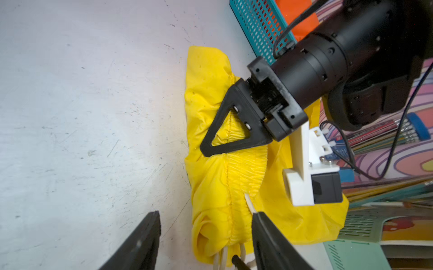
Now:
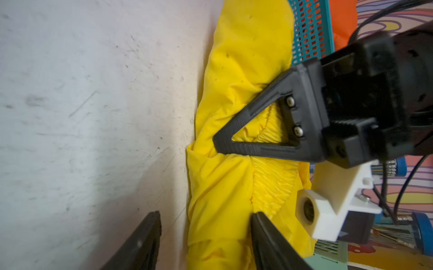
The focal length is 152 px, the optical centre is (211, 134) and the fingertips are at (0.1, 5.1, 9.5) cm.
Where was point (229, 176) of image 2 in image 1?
[209, 171]
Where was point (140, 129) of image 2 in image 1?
[146, 155]
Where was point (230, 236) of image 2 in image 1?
[211, 207]
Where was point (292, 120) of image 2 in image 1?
[241, 120]
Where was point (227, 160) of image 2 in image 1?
[207, 160]
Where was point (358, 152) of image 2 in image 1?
[278, 128]
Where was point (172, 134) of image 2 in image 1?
[169, 154]
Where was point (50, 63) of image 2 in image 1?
[95, 132]
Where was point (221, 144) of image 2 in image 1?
[206, 150]
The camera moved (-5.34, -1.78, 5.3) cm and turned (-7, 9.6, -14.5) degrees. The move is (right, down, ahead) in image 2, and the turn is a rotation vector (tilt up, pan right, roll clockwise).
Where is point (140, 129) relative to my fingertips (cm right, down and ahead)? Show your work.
In image 1: (146, 155)
Lens distortion: small
With the camera's turn undone = (146, 155) rotated by (7, -9.6, 14.5) degrees = (113, 116)
Parallax in x = 113 − 140 = -27 px
Pixels from centre = 113 − 211 = -98 px
Depth = (focal length × move right − pixels from centre × move ahead) ÷ parallax = (152 × (-5.34) − (-98) × 5.3) ÷ (-27) = (-811.68 − (-519.4)) ÷ (-27) = -292.28 ÷ (-27) = 10.8 cm
Right of the camera = (x − centre x) × depth ÷ focal length = (140 − 211) × 10.8 ÷ 152 = -5.0 cm
Down from the camera = (y − centre y) × depth ÷ focal length = (129 − 134) × 10.8 ÷ 152 = -0.4 cm
From the fingertips = (right, down, depth) − fingertips = (-5.0, -0.4, 10.8) − (0.1, 5.1, 9.5) = (-5.1, -5.5, 1.3) cm
Would the fingertips close on that exact spot? no
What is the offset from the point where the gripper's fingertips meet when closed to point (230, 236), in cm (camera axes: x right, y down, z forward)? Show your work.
In image 1: (211, 207)
Lens distortion: small
With the camera's turn undone = (211, 207) rotated by (7, -9.6, 14.5) degrees = (170, 181)
Parallax in x = 170 − 230 = -60 px
Pixels from centre = 170 − 211 = -41 px
Depth = (focal length × move right − pixels from centre × move ahead) ÷ parallax = (152 × (-5.34) − (-41) × 5.3) ÷ (-60) = (-811.68 − (-217.3)) ÷ (-60) = -594.38 ÷ (-60) = 9.9 cm
Right of the camera ≈ 1.2 cm
Down from the camera ≈ 6.2 cm
From the fingertips = (right, down, depth) − fingertips = (1.2, 6.2, 9.9) − (0.1, 5.1, 9.5) = (1.1, 1.1, 0.4) cm
Would the fingertips close on that exact spot? maybe
